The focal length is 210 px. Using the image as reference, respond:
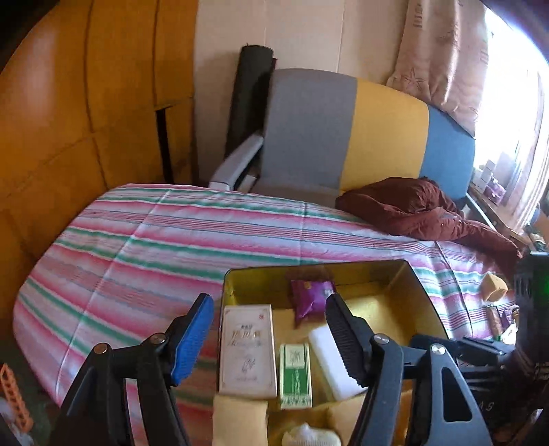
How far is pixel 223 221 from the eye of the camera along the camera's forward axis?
0.39 m

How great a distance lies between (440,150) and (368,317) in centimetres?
95.2

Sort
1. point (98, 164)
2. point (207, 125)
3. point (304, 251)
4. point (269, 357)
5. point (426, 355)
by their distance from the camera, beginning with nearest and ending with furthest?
point (426, 355) → point (269, 357) → point (304, 251) → point (98, 164) → point (207, 125)

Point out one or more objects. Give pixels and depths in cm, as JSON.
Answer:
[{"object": "green box", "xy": [295, 376], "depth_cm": 17.3}]

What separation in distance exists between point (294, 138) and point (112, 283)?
0.84 meters

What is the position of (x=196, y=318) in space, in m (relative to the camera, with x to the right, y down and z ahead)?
(-0.036, 0.038, 0.093)

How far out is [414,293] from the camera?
24.6cm

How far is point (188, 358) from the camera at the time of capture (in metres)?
0.08

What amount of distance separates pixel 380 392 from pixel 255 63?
1.11m

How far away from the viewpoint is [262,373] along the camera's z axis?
0.16 m

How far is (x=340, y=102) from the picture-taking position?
713 millimetres

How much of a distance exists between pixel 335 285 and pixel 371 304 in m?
0.06

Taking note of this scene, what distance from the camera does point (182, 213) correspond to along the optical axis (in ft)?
1.33

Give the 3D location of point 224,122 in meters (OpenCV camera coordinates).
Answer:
(-0.267, -0.692, 1.089)

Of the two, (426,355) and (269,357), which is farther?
(269,357)

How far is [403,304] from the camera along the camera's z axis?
0.27 m

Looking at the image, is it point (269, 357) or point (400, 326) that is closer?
point (269, 357)

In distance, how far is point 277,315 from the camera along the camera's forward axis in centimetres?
26.1
